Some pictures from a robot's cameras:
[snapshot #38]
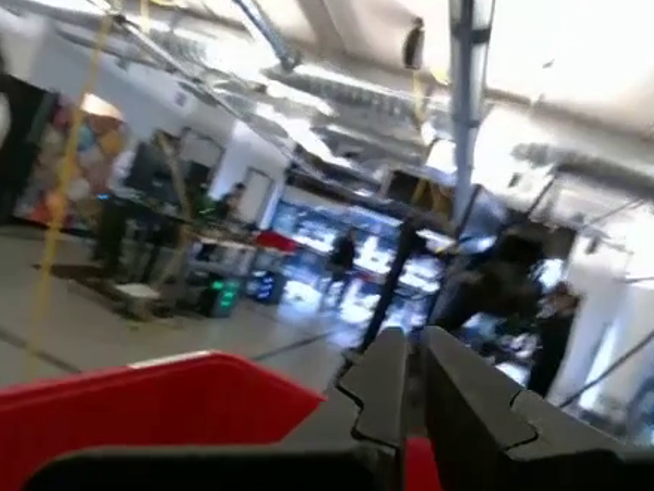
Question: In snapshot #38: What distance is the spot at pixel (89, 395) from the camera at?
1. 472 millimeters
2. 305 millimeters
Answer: 1

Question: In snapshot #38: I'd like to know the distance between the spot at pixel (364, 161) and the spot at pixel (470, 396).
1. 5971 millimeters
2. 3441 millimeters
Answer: 1

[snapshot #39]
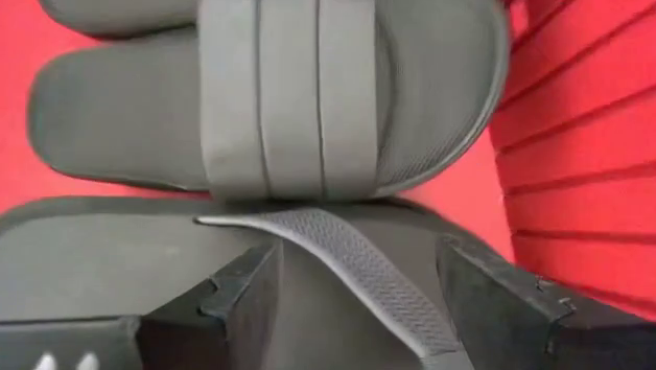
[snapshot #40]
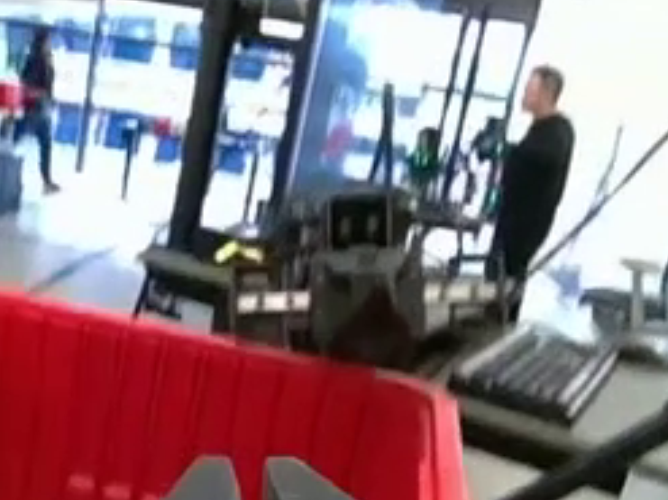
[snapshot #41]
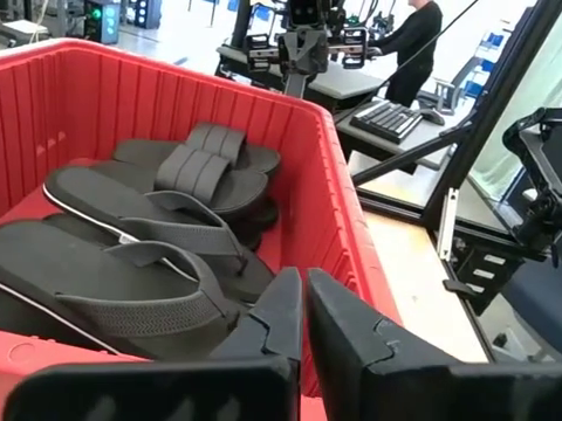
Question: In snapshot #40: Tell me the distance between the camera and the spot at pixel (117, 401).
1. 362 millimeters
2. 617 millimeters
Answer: 2

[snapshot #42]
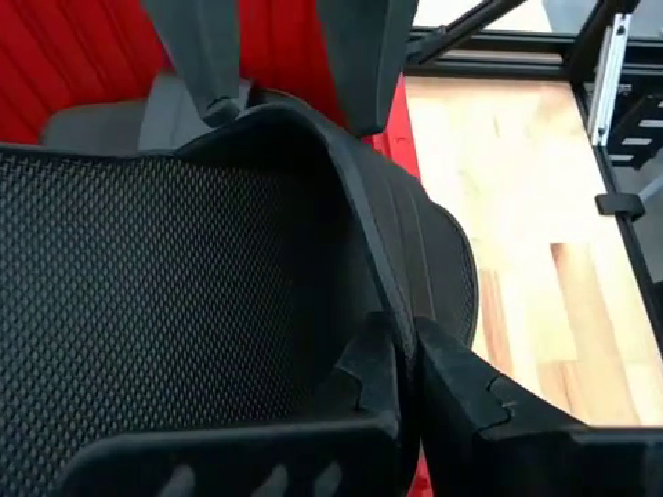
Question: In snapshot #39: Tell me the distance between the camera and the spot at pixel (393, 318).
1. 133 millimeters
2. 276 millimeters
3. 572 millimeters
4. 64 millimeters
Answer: 1

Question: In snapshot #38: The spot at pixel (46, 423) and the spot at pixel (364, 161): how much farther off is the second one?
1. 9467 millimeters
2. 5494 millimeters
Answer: 2

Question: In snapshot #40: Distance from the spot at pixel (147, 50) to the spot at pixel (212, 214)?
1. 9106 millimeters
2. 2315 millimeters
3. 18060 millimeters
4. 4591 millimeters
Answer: 4

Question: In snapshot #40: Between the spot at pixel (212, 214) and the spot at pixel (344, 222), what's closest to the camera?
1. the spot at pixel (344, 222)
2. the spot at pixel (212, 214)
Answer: 1

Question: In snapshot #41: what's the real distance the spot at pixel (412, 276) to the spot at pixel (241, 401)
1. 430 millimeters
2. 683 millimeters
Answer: 2

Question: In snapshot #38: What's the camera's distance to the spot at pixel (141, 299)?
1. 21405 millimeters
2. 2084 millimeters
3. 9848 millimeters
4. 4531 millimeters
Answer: 4

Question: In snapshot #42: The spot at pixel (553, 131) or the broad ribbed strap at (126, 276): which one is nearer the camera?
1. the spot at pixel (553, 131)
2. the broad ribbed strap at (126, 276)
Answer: 2

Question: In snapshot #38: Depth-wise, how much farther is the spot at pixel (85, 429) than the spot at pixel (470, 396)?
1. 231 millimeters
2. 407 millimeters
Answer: 2

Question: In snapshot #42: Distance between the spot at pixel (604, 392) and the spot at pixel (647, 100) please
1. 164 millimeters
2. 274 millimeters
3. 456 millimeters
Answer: 3

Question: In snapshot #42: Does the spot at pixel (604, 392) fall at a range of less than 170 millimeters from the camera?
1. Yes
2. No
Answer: 2

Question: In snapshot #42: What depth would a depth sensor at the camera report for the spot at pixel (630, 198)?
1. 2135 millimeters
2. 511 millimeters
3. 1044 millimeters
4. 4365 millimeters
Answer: 2

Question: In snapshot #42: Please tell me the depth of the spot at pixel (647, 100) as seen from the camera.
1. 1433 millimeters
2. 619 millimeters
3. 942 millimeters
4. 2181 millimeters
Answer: 2

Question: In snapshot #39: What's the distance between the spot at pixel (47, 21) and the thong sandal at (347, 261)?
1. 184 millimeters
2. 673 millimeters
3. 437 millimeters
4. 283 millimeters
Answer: 4

